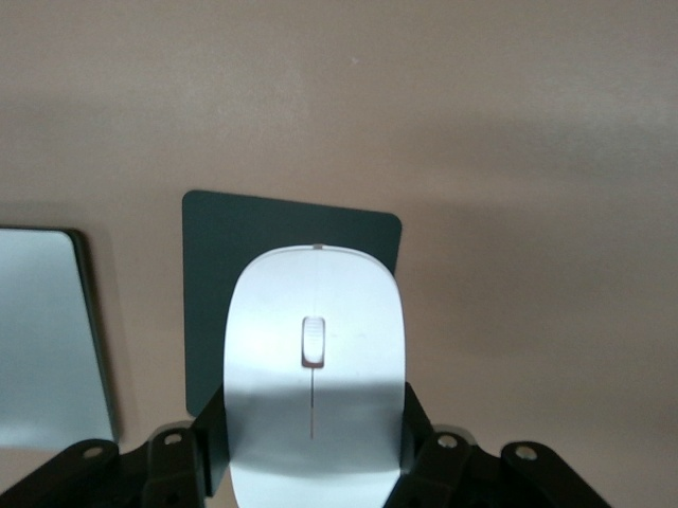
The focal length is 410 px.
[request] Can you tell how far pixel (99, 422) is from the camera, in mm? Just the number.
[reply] 364
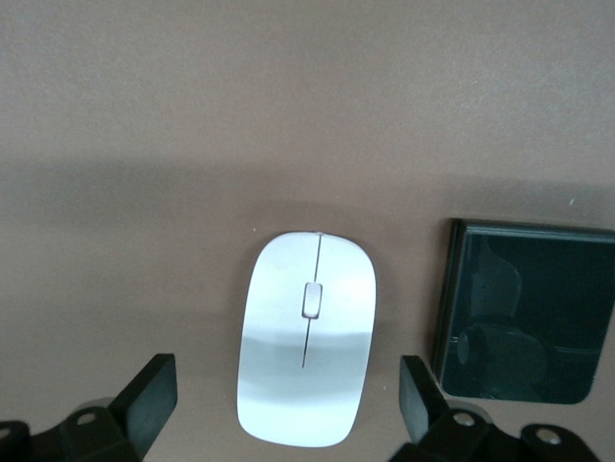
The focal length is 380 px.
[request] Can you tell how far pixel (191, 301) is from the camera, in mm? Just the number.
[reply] 186
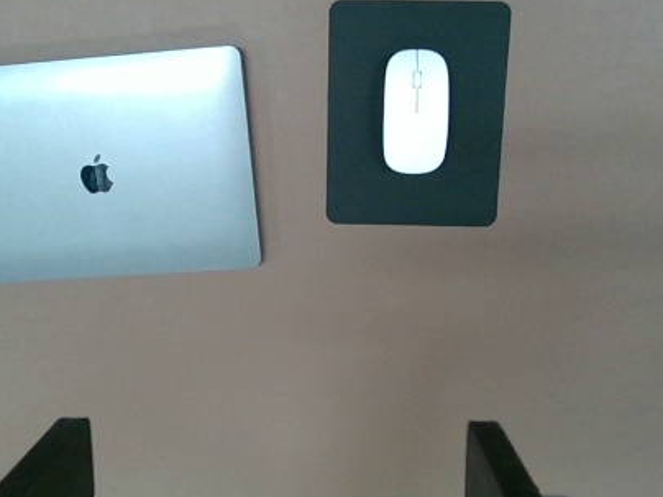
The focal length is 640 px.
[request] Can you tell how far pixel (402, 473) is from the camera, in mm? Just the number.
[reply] 701
